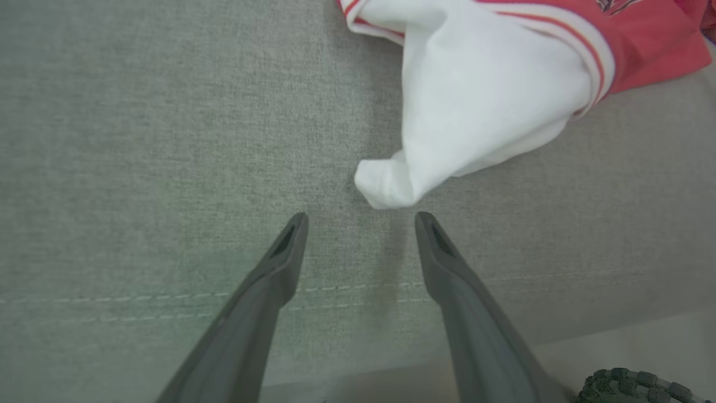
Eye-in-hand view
| distant one of pixel <568, 314>, pixel <297, 365> | pixel <568, 314> |
| viewer distance to pixel <466, 83> (millimetres) | 86 |
| est. distance pixel <466, 83> to pixel <356, 193> (millimetres) | 56 |
| pixel <329, 284> range from camera (millimetres) | 108 |
| pixel <568, 314> / pixel <522, 318> distance (millimetres) | 31 |
